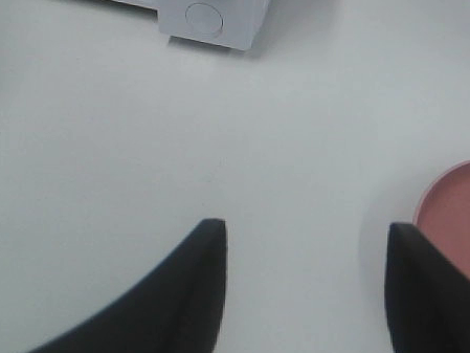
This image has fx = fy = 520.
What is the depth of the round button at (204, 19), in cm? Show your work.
True span ≈ 3.5 cm
Edge pixels: (186, 19), (222, 19)
Span in the image = 222 − 186 = 36 px
Depth = focal length × true span ÷ span in the image = 520 × 3.5 ÷ 36 = 50.6 cm
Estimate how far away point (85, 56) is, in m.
0.513
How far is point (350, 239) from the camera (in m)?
0.404
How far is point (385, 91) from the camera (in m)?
0.518
